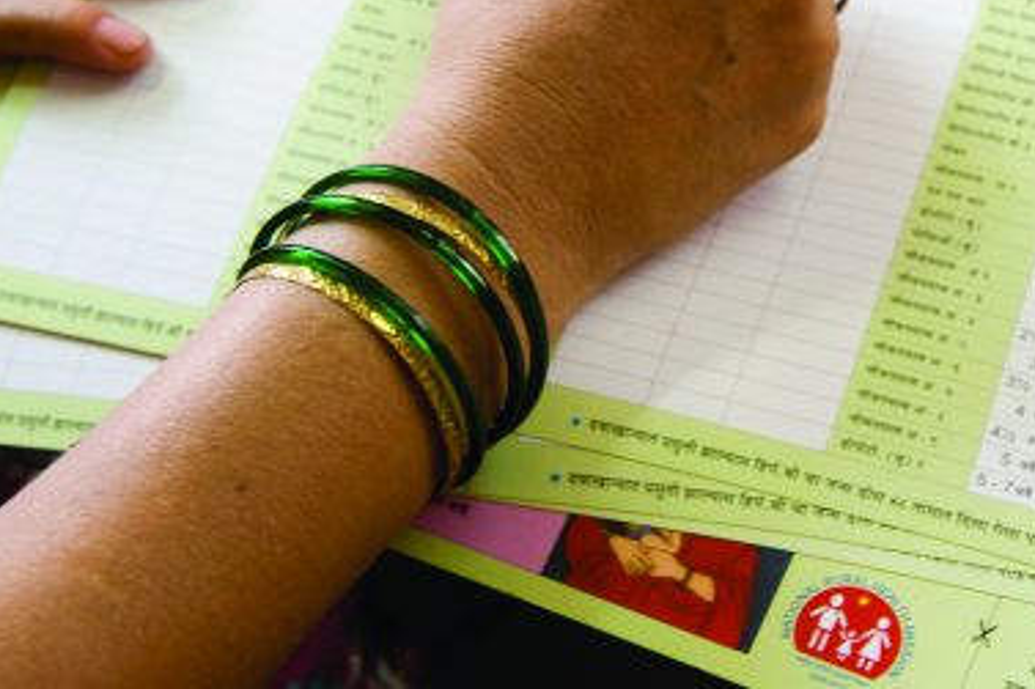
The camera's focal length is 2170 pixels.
Q: camera to the green glass bangle at (487, 240) distance pls
(Unit: centimeters) Reply in plain English.
A: The depth is 47.2 centimetres.
